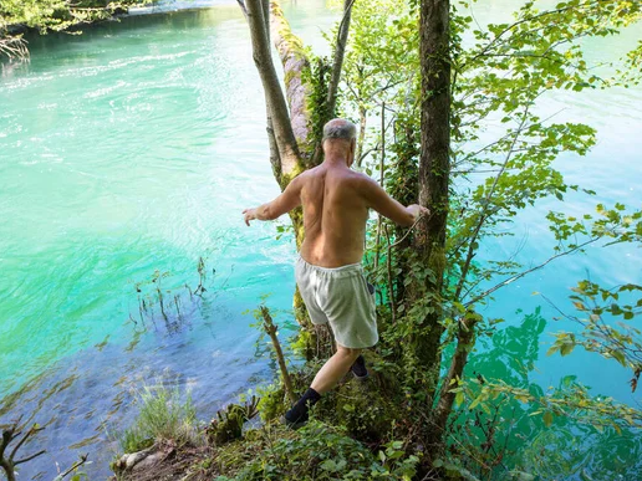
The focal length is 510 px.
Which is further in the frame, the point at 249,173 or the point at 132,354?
the point at 249,173

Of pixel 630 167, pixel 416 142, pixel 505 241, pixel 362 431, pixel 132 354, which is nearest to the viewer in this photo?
pixel 362 431

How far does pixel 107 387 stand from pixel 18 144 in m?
11.3

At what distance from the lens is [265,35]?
440 centimetres

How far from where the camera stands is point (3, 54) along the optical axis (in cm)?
2316

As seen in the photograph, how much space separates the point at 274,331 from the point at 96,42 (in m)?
27.1

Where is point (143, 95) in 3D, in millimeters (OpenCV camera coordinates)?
(-6443, -5287, 18208)

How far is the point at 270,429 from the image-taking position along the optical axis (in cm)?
390

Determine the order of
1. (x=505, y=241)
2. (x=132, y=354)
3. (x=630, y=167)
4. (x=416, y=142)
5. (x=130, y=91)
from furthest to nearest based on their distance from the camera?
(x=130, y=91) → (x=630, y=167) → (x=505, y=241) → (x=132, y=354) → (x=416, y=142)

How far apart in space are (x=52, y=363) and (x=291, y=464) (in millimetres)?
4576

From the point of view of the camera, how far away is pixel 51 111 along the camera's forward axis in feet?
54.6

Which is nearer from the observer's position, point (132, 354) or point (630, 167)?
point (132, 354)

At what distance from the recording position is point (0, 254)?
9.26 metres

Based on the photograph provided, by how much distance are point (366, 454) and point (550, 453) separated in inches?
108

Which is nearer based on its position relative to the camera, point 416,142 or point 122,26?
point 416,142

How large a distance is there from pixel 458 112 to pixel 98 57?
23.2 meters

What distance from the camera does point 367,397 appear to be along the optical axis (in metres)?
3.75

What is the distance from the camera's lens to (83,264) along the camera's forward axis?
8888mm

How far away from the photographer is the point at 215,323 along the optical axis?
721cm

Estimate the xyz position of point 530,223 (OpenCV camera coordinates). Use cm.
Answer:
(387, -32, 957)

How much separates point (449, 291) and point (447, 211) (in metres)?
0.85

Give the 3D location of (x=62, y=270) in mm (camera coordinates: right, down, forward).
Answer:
(-4522, 523, 8736)

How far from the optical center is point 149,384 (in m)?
5.92
